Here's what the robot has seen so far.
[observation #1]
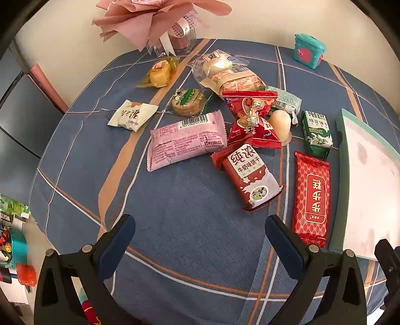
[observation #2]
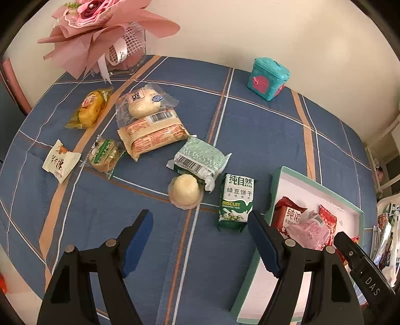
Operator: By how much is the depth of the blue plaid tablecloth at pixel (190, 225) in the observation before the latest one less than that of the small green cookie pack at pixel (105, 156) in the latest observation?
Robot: 1.1 inches
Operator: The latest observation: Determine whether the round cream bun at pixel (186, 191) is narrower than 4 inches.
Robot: yes
